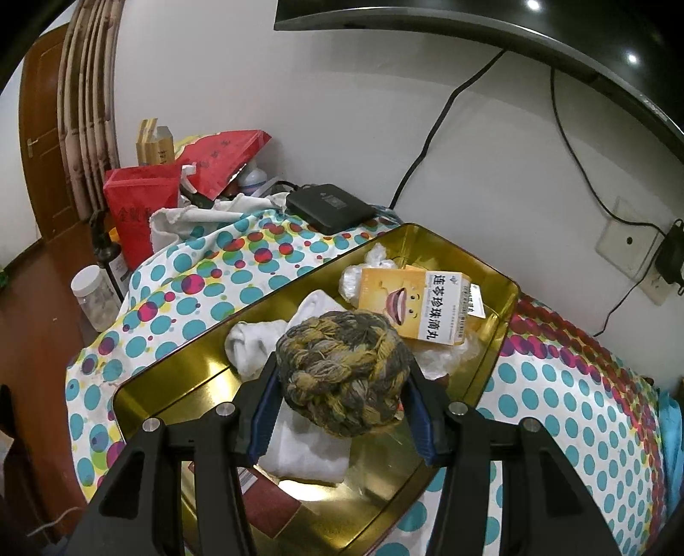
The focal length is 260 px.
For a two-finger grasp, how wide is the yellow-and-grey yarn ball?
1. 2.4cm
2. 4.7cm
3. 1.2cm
2
